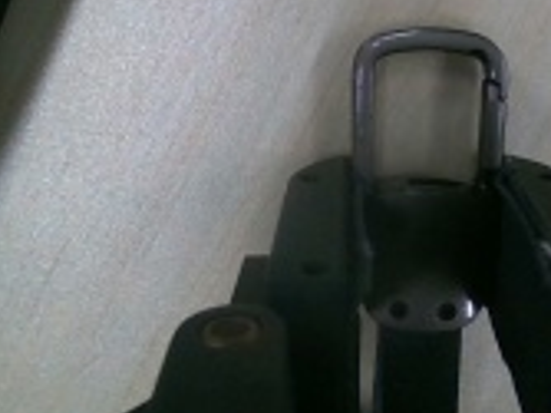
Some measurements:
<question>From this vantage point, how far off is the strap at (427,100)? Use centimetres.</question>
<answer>9.4cm</answer>
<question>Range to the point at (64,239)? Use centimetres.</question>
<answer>11.2cm</answer>
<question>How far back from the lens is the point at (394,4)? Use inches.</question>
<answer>3.9in</answer>
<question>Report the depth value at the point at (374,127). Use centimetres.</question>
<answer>9.8cm</answer>
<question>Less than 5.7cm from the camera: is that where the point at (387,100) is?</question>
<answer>No</answer>
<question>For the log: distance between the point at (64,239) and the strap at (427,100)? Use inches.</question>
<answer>2.3in</answer>
